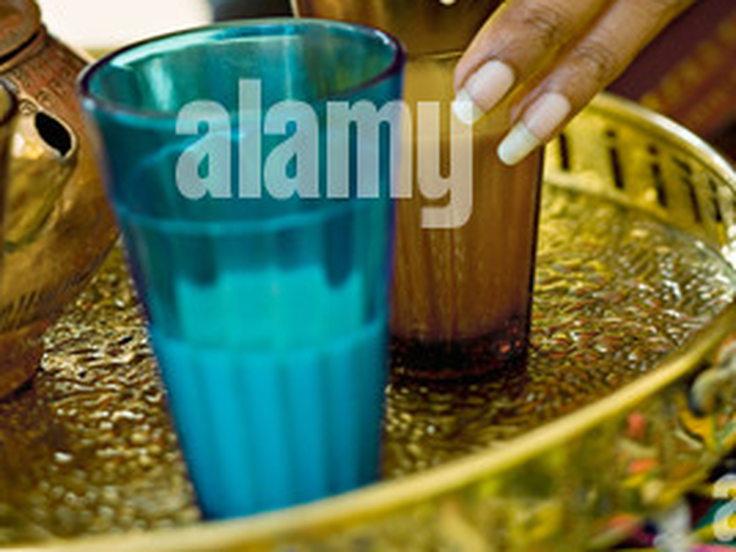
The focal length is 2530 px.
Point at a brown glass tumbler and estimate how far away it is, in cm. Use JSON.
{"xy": [484, 196], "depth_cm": 63.1}
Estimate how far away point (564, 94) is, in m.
0.646
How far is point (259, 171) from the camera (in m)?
0.549
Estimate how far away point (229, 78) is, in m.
0.598
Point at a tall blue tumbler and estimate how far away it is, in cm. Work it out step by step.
Position in the image: (259, 245)
Opposite edges: (237, 26), (286, 503)
Size in pixels = √((286 − 237)² + (503 − 26)²) = 480 px
Real size ≈ 10.6 cm
Distance from the camera = focal length × real size ÷ size in pixels = 2530 × 10.6 ÷ 480 = 55.9 cm
